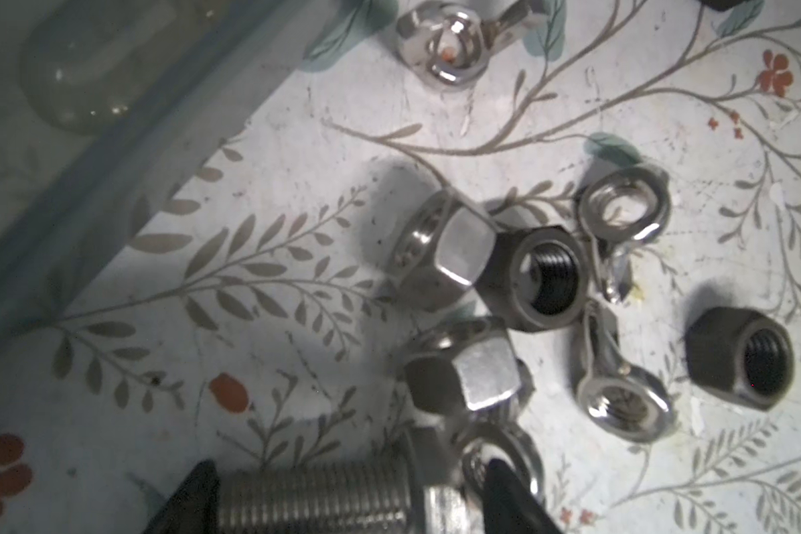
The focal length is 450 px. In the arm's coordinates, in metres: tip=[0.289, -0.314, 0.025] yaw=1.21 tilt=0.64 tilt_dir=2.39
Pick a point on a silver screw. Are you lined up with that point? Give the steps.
Silver screw: at (319, 506)
Spot straight below the gripper: (349, 483)
Gap right in the picture ≈ -0.007 m
Gap up in the picture ≈ -0.003 m
Picture right, in the arm's axes = (cos(yaw), sin(yaw)) = (cos(1.21), sin(1.21)) = (0.353, 0.936)
Picture up, in the arm's axes = (-sin(yaw), cos(yaw)) = (-0.936, 0.353)
Move = gap right * picture right + gap up * picture up = -0.007 * (0.353, 0.936) + (-0.003) * (-0.936, 0.353) = (0.000, -0.008) m
Goal = tip + move = (0.289, -0.314) + (0.000, -0.008) = (0.289, -0.322) m
Length of the move = sqrt(0.000^2 + (-0.008)^2) = 0.008 m
Lined up (within 0.02 m)? 0.008 < 0.02, so yes
